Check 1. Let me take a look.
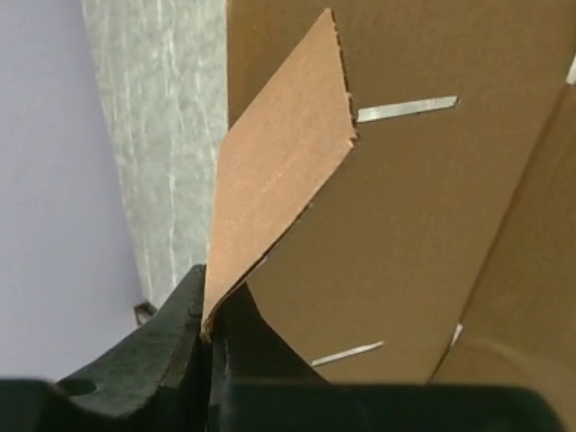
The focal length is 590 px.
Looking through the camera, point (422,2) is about 0.149 metres away.
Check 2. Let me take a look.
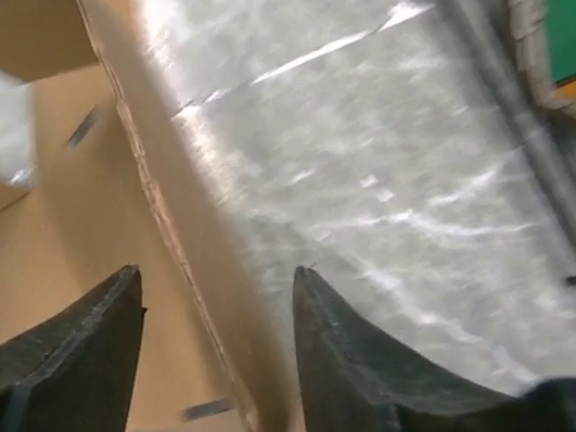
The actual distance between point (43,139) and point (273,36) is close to 0.123 metres.
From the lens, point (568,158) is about 0.297 metres away.
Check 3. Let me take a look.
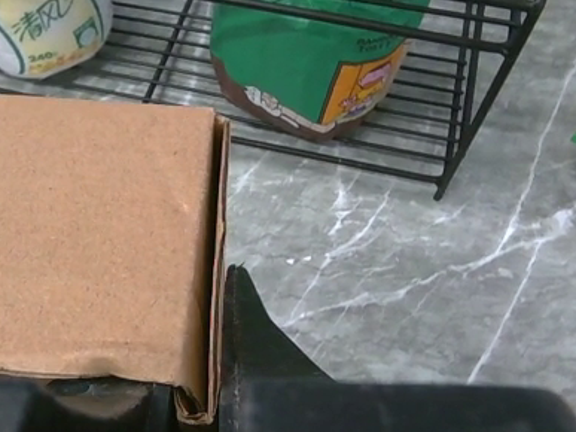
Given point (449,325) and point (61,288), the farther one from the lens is point (449,325).
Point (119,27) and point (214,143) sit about 0.372 metres from each other.
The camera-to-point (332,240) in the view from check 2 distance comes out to 0.281 metres.
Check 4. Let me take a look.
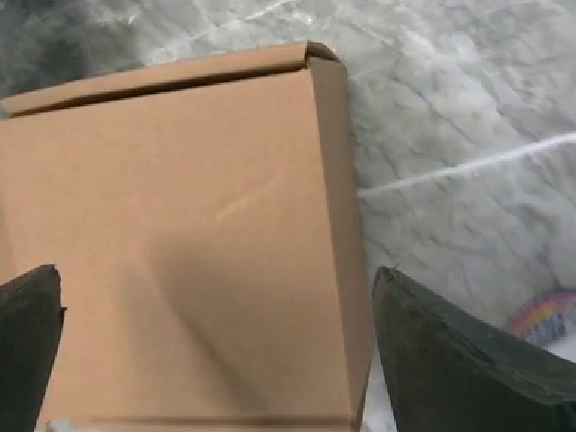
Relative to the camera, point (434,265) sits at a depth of 0.222 metres.
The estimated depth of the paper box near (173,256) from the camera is 0.172 metres.
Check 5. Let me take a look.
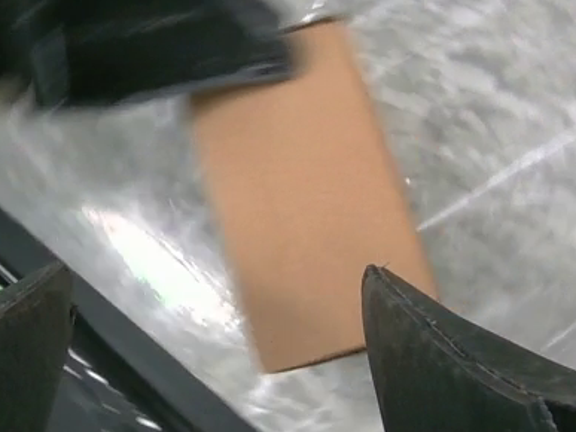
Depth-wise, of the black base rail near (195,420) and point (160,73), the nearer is point (160,73).
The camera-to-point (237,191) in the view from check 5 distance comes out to 0.190 metres.
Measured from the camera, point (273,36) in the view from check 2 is 0.293 metres away.
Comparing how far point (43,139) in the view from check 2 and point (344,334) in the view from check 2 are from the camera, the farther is point (43,139) in the view from check 2.
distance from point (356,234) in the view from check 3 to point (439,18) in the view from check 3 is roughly 0.195 metres
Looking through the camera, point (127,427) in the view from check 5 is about 0.308 metres away.
